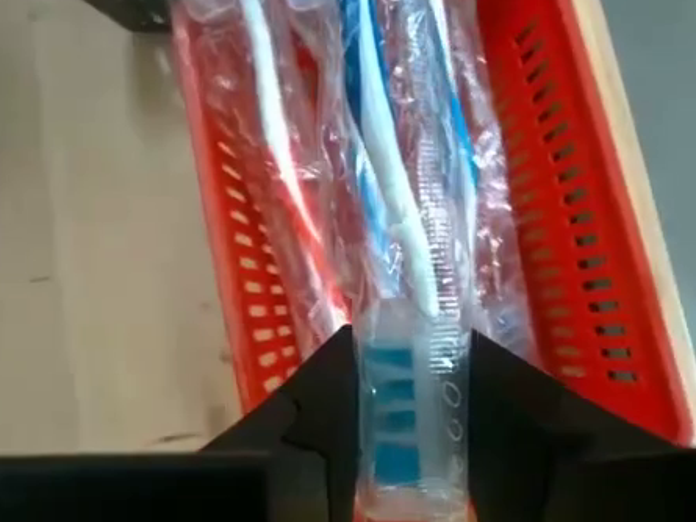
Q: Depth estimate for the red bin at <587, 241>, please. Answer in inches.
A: 5.7 in
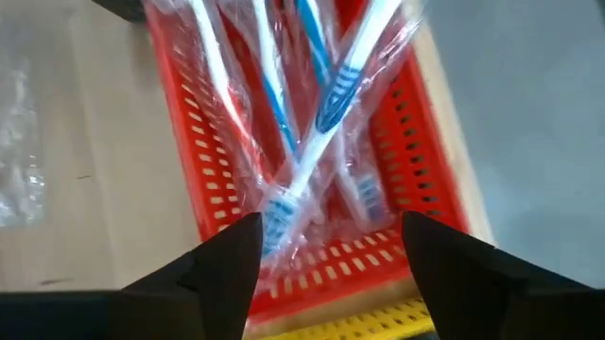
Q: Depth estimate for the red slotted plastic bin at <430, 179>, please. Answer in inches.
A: 5.7 in
